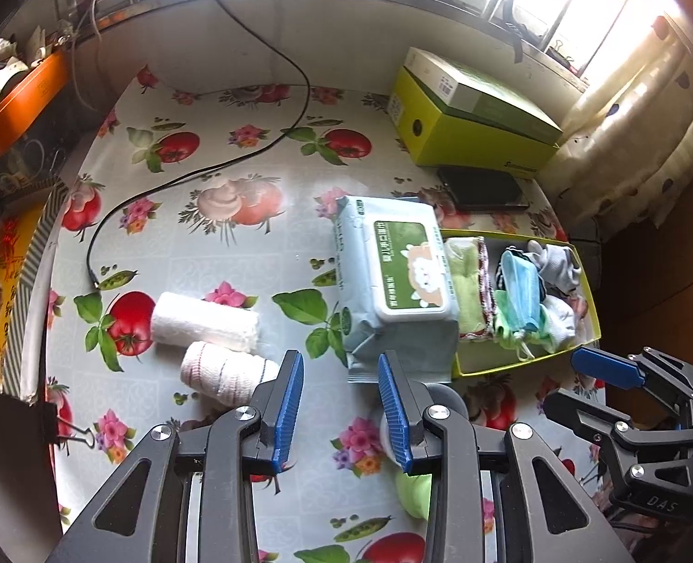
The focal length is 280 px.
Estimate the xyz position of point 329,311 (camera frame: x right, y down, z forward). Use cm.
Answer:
(-1.6, 2.8, 26.4)

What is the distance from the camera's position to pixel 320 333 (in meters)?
0.254

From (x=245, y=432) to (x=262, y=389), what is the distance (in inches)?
0.88

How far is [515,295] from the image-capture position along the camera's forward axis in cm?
25.3

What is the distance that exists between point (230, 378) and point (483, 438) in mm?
174

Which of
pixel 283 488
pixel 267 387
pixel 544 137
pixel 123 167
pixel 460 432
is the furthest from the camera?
pixel 544 137

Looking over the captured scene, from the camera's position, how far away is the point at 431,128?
31.4 cm

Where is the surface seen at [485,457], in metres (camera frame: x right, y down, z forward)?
(0.041, 0.051, 0.063)

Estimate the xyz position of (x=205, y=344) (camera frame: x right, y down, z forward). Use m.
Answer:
(-0.112, 0.050, 0.201)

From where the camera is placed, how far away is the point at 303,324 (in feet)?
0.836

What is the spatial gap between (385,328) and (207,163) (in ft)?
0.981

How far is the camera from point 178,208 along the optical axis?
278 millimetres

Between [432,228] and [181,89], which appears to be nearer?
[432,228]

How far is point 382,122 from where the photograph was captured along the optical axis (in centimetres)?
40.7

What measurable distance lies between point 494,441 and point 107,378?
12.31 inches

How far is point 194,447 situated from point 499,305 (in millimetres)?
291

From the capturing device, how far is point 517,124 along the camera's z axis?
11.90 inches

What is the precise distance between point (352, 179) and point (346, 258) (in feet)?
0.477

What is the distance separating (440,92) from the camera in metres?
0.280

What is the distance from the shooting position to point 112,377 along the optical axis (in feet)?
0.639

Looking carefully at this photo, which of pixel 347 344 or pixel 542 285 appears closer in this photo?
pixel 347 344

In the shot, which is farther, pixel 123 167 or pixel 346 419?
pixel 123 167

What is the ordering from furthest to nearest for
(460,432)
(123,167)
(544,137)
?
(544,137), (123,167), (460,432)
